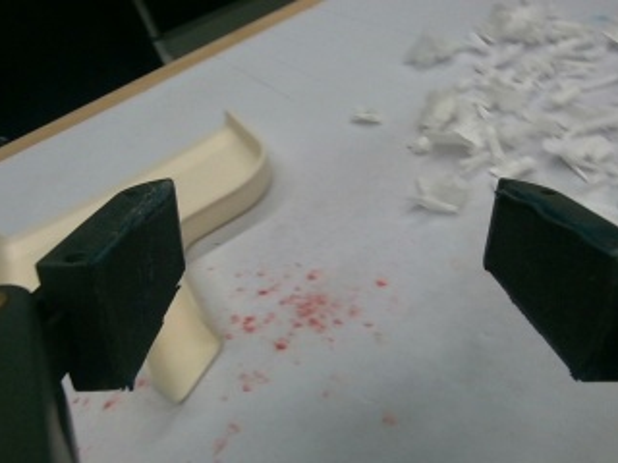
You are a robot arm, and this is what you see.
greater camera distance (the spot at pixel 196,218, the spot at pixel 503,350):
spot at pixel 196,218
the spot at pixel 250,224 depth from viewpoint (metres):
0.230
larger camera distance the spot at pixel 223,346 or the spot at pixel 408,105:
spot at pixel 408,105
depth to the spot at pixel 462,377 (metres):
0.147
the spot at pixel 315,134 z distance from camera (metres):
0.277
line length the spot at pixel 223,346 to the spot at pixel 196,218 (metres):
0.072
